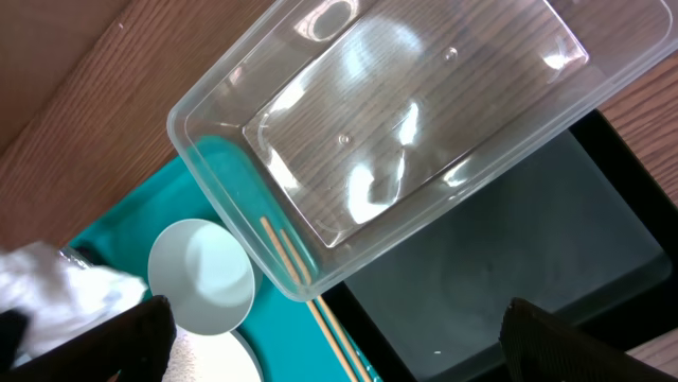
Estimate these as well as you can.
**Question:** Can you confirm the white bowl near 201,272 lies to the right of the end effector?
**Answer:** No

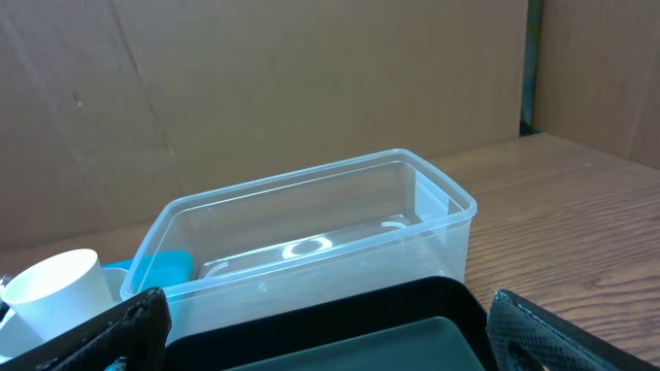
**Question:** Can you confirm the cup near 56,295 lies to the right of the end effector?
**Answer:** No

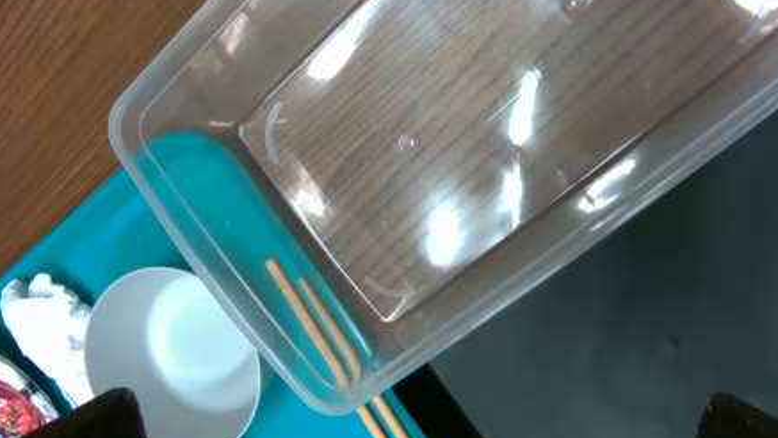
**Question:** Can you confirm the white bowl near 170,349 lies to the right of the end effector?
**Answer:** No

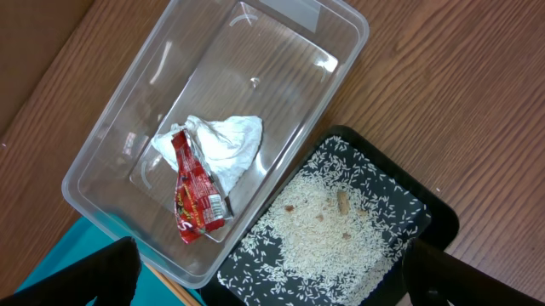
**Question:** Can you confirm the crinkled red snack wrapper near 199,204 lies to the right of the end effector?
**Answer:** No

